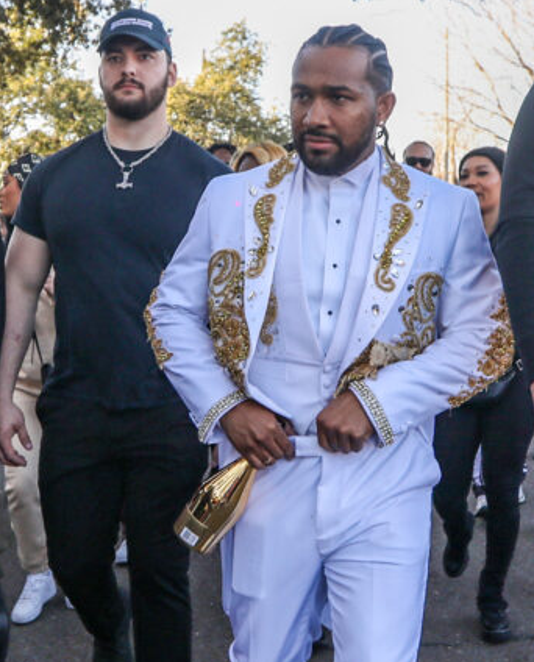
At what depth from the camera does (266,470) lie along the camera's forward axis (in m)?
2.42

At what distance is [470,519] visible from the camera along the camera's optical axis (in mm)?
4400

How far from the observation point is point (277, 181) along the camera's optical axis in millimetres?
2596

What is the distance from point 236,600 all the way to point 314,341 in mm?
721

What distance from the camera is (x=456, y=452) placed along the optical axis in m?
4.06

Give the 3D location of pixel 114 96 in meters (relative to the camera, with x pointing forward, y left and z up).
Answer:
(3.16, 0.49, 0.77)

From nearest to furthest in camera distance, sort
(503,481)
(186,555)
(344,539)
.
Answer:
(344,539)
(186,555)
(503,481)

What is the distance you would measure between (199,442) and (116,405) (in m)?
0.28

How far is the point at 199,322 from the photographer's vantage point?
2.62 metres

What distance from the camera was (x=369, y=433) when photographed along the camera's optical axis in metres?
2.21

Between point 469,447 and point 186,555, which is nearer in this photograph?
point 186,555

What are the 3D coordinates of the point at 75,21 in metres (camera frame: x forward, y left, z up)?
(13.75, 2.64, 4.37)

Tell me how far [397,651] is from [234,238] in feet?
3.79

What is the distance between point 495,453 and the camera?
12.9 ft

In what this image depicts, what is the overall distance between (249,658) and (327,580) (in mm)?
378

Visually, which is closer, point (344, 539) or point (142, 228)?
point (344, 539)

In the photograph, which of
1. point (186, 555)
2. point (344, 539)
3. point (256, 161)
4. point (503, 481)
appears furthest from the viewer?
point (256, 161)

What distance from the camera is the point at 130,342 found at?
2949 millimetres

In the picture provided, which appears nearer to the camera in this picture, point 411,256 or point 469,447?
point 411,256

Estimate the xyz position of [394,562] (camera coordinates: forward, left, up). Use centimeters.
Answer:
(219, -30, -55)

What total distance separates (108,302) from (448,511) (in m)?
2.00

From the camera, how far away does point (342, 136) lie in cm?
240

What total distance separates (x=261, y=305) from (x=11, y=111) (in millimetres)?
35792
